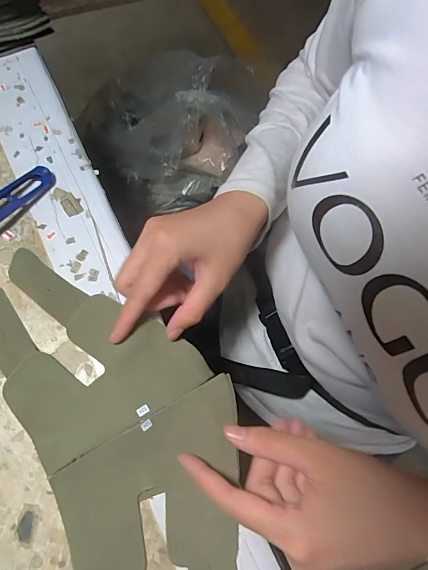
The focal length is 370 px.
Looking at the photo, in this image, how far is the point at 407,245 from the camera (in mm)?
189

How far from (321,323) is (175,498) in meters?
0.163

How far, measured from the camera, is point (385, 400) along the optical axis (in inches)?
9.12

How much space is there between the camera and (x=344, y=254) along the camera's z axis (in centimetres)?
21.2

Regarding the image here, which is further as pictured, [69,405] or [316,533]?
[69,405]

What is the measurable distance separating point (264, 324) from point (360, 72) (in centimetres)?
21.8

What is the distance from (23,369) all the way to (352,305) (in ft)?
0.725

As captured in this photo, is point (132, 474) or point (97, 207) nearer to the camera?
point (132, 474)

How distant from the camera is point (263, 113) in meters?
0.364

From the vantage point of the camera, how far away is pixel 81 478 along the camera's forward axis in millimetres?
228

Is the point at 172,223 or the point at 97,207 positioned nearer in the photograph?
the point at 172,223

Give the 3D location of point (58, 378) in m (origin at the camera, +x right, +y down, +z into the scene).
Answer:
(-0.114, 0.068, 0.249)

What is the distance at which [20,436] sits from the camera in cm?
23.8

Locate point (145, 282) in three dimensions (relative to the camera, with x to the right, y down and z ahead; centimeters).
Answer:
(-4.9, -0.1, 24.4)

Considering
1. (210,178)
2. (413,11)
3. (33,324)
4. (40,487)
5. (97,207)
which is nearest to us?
(413,11)

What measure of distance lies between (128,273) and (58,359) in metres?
0.085

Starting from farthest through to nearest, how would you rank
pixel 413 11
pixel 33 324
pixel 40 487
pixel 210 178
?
pixel 210 178 → pixel 33 324 → pixel 40 487 → pixel 413 11

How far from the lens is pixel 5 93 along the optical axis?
0.331 m

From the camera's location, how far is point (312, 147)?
220 mm

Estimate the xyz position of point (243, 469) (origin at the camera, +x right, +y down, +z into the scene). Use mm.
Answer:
(17, 126, 252)

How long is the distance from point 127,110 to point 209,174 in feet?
0.563

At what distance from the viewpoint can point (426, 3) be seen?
174 mm

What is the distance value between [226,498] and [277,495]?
0.036 metres
